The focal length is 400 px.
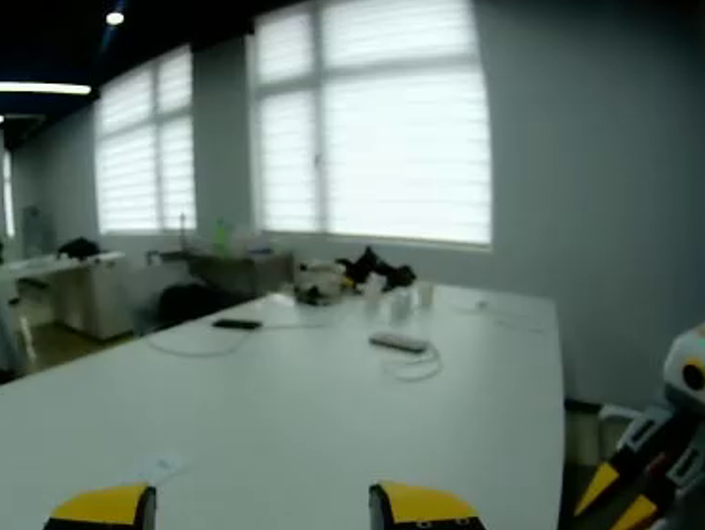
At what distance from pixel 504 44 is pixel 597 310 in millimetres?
1115

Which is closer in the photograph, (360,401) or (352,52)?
(360,401)

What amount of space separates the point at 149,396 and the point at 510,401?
0.423 metres

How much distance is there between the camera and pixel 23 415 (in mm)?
262

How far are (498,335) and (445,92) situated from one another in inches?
51.94

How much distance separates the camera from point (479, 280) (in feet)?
5.138

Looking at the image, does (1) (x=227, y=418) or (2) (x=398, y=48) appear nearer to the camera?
(1) (x=227, y=418)

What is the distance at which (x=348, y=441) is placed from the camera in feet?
1.160

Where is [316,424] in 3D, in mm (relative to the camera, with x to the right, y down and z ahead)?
(-31, 153, 365)

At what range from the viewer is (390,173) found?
5.792ft

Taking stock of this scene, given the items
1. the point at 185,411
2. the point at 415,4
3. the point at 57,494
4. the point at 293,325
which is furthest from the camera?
the point at 415,4

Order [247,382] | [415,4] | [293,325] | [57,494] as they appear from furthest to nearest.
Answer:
[415,4] → [293,325] → [247,382] → [57,494]

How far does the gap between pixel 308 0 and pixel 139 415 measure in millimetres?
2074

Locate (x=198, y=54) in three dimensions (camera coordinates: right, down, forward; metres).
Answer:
(-0.835, -1.288, 2.041)

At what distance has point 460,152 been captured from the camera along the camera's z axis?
63.81 inches

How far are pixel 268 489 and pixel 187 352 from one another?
0.656ft

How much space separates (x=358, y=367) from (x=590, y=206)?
1357mm

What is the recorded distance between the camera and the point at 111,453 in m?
0.266

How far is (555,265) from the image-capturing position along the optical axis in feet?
4.726

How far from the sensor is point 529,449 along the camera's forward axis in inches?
15.35

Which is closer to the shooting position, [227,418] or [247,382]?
[227,418]

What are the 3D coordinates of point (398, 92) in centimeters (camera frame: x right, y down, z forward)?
(23.4, -77.4, 169.7)

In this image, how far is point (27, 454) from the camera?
0.746 ft
